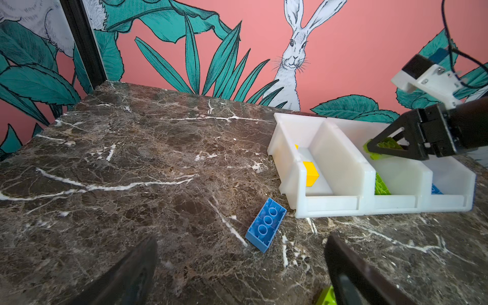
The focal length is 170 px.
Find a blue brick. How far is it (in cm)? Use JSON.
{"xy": [263, 229], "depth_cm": 23.6}
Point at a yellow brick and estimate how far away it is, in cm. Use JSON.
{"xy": [312, 174], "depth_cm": 30.6}
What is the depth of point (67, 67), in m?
0.406
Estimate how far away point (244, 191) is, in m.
0.297
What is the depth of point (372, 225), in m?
0.293
